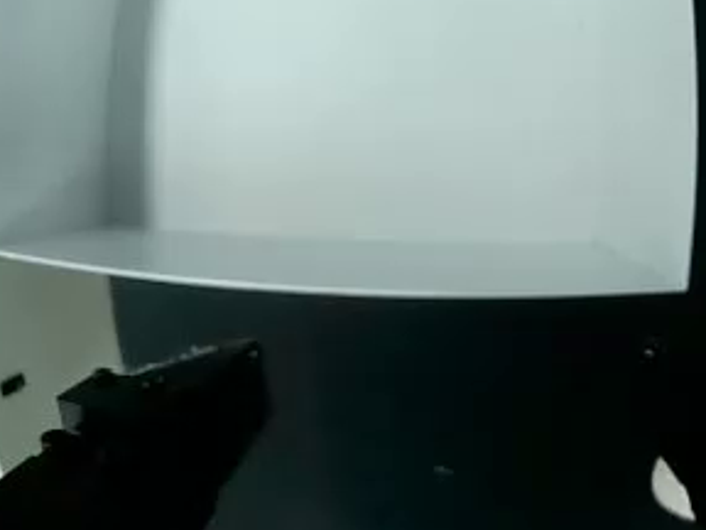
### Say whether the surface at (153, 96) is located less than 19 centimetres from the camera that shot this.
No.

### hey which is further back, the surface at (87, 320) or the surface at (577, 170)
The surface at (87, 320).

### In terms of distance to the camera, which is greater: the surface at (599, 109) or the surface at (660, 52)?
The surface at (599, 109).

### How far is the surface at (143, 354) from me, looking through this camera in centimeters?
Approximately 40.3 centimetres.

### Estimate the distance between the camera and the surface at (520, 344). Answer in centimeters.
Approximately 34.6 centimetres.

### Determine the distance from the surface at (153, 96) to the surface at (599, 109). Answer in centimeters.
Approximately 32.4 centimetres.

